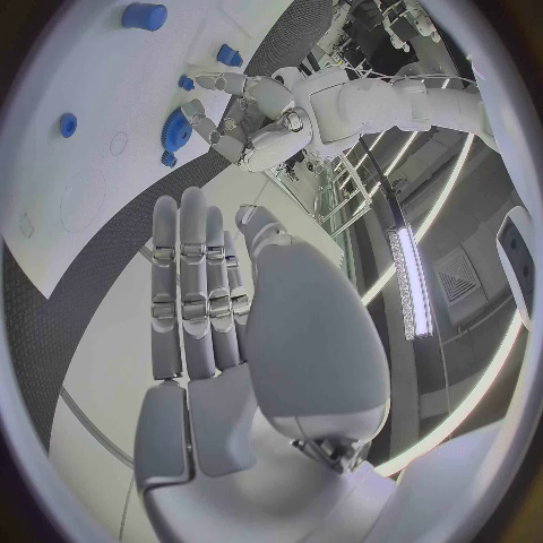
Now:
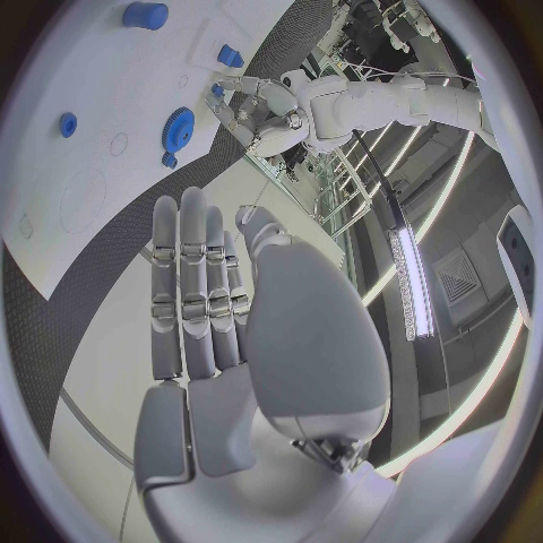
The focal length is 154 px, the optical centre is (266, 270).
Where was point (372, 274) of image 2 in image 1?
[372, 273]
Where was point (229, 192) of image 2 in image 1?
[228, 191]
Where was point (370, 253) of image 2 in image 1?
[370, 253]
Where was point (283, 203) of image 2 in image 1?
[282, 202]
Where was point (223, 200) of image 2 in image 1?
[223, 200]
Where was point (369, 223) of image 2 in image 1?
[369, 222]
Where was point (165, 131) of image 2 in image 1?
[165, 131]
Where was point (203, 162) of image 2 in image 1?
[202, 161]
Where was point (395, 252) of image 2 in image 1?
[394, 251]
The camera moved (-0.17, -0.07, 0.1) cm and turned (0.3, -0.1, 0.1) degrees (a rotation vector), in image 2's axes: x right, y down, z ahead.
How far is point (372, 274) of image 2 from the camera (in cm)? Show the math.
Match in image 1: (372, 273)
Lens distortion: too large to triangulate
Depth ~ 202.6 cm
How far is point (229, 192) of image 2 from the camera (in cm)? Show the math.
Match in image 1: (228, 191)
Lens distortion: too large to triangulate
Depth ~ 97.9 cm
